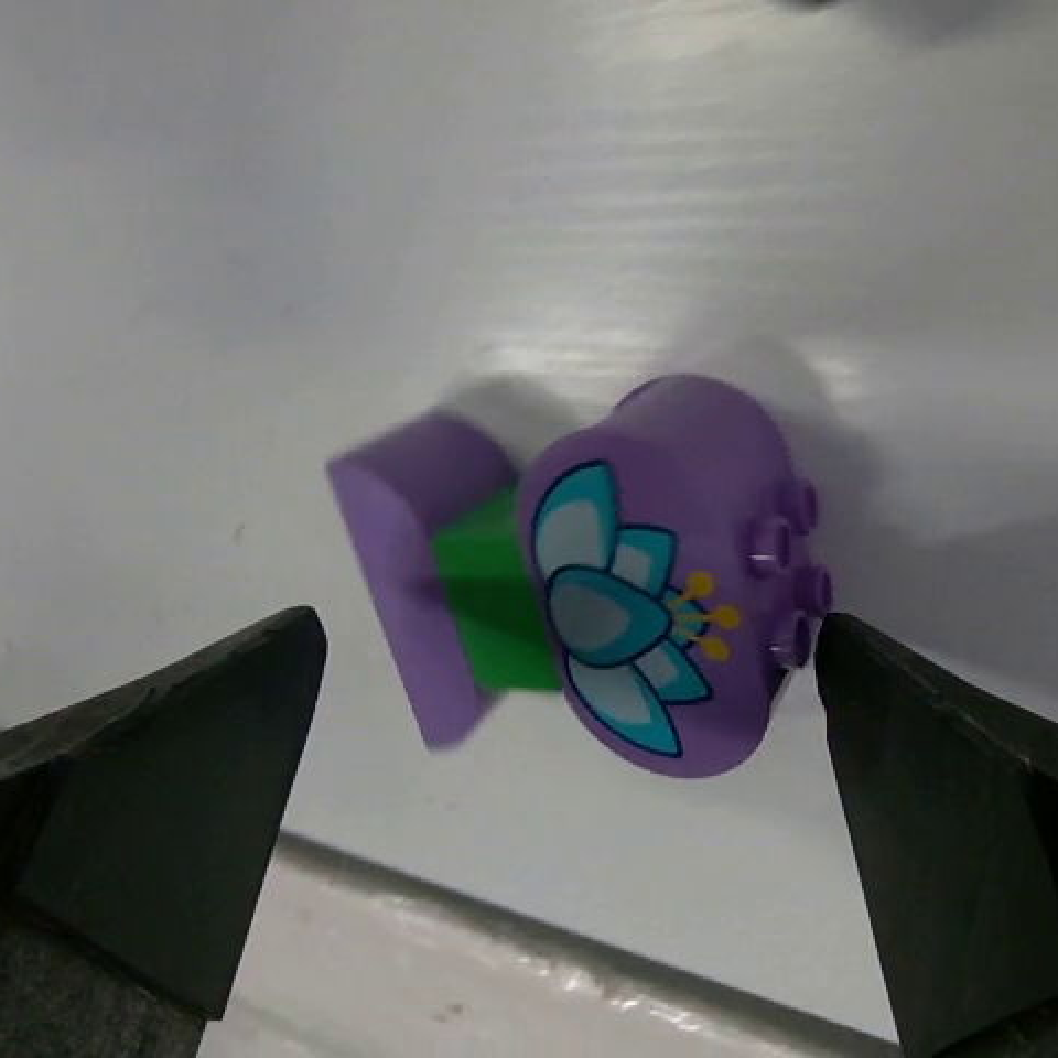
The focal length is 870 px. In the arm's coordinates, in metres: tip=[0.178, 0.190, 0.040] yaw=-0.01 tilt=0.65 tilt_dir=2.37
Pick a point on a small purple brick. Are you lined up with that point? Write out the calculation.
Small purple brick: pixel (411, 574)
Spot straight below the gripper: (566, 632)
Offset right in the image ≈ -0.030 m
Offset up in the image ≈ 0.006 m
Image right, in the arm's axes = (cos(yaw), sin(yaw)) = (cos(-0.01), sin(-0.01)) = (1.000, -0.010)
Image up, in the arm's axes = (-sin(yaw), cos(yaw)) = (0.010, 1.000)
Move = offset right × image right + offset up × image up = -0.030 × (1.000, -0.010) + 0.006 × (0.010, 1.000) = (-0.030, 0.006) m
Goal = tip + move = (0.178, 0.190) + (-0.030, 0.006) = (0.148, 0.196) m
Length of the move = √((-0.030)² + 0.006²) = 0.031 m
Lined up (within 0.02 m)? 0.031 ≥ 0.02, so no
